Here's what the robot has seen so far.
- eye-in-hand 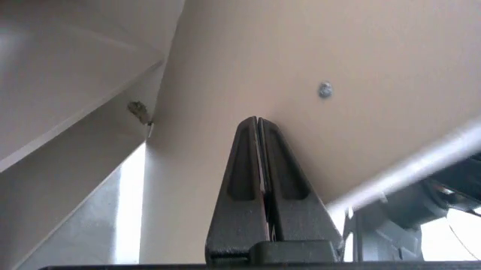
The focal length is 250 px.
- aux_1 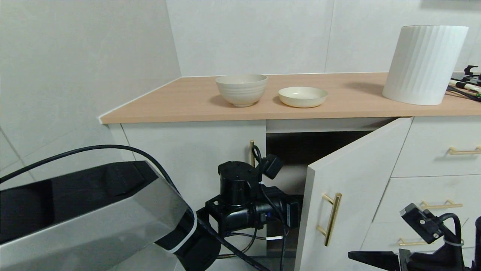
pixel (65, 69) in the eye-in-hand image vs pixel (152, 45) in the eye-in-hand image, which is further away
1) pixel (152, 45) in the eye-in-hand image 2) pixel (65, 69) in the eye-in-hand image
1)
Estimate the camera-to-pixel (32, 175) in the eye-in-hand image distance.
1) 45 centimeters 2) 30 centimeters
1)
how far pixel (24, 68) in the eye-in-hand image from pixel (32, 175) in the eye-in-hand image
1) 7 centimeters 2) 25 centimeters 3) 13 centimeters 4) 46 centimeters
2)
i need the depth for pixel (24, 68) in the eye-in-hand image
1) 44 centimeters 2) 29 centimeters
2)
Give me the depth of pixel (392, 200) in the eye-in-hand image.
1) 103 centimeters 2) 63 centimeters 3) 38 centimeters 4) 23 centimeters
3)
